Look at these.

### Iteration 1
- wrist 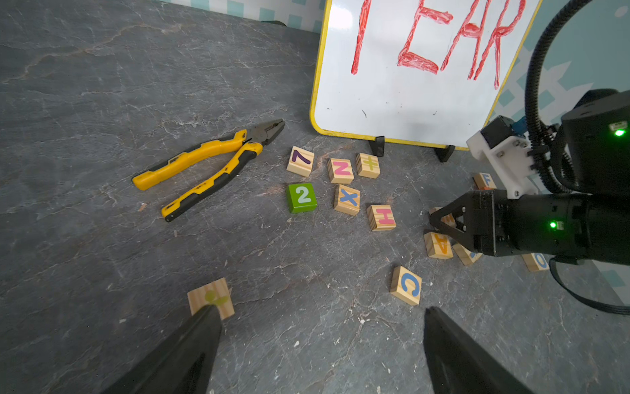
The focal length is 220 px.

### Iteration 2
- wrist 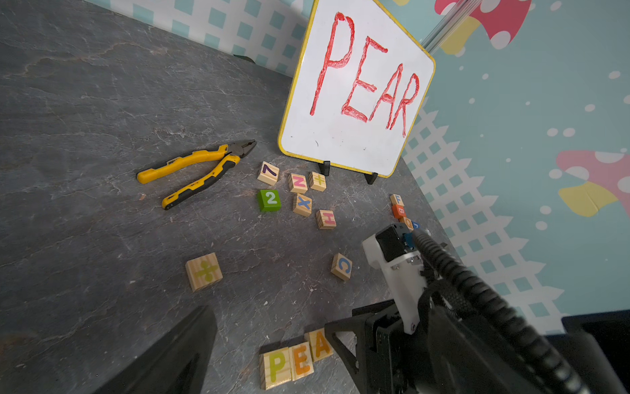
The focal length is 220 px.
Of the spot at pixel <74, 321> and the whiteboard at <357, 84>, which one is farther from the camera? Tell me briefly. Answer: The whiteboard at <357, 84> is more distant.
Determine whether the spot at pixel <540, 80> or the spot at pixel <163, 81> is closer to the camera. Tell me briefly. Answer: The closer one is the spot at pixel <163, 81>.
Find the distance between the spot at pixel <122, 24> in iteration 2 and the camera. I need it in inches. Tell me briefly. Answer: Close to 14.5 in.
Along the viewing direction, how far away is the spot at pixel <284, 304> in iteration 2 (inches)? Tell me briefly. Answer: The depth is 11.7 in.
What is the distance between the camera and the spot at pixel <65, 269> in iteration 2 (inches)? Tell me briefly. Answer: Roughly 8.0 in.
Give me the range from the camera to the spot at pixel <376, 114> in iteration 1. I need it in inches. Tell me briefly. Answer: 12.5 in, roughly.
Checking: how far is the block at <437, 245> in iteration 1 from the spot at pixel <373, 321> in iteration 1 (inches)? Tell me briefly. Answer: About 5.2 in apart.
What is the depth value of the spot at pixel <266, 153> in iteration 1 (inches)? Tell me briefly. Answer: The camera is 11.4 in from the spot at pixel <266, 153> in iteration 1.
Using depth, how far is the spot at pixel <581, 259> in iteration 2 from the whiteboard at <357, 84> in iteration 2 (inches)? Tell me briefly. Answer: 24.4 in or so.
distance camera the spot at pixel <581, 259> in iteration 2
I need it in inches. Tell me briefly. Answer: Close to 19.4 in.
